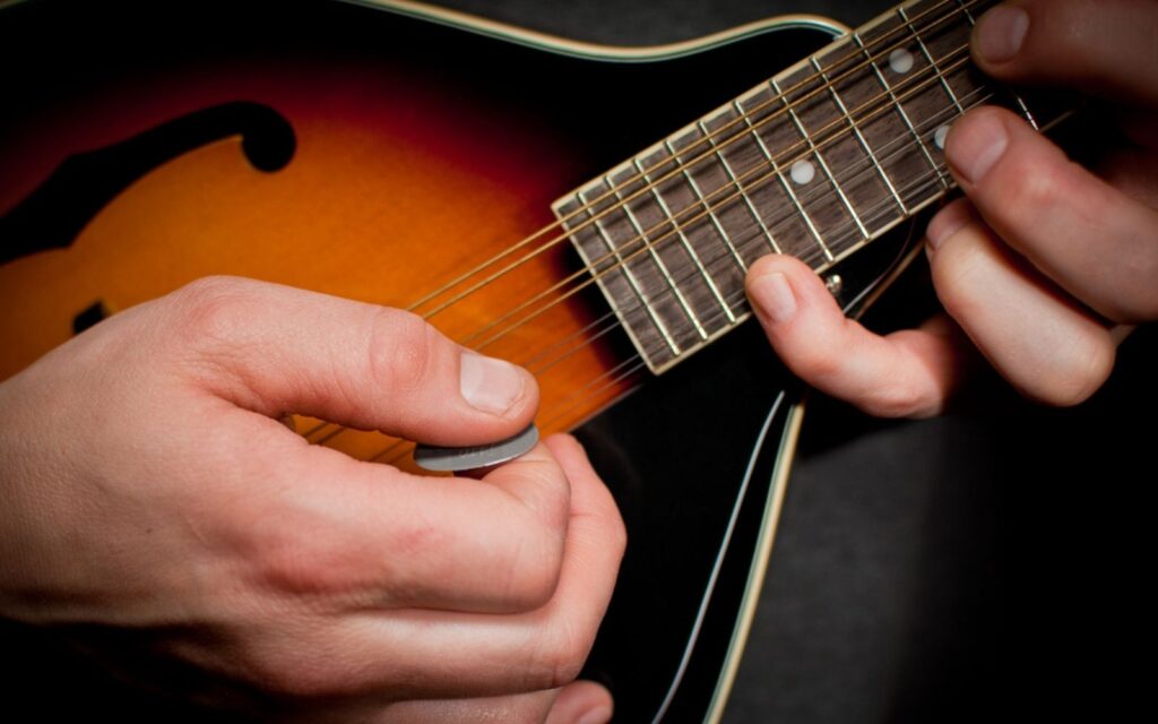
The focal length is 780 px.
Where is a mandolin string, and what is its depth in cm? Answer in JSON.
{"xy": [717, 147], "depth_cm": 16.8}
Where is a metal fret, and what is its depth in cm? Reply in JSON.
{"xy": [683, 236], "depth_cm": 17.1}
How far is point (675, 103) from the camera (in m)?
0.178
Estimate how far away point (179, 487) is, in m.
0.126
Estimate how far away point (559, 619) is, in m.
0.143
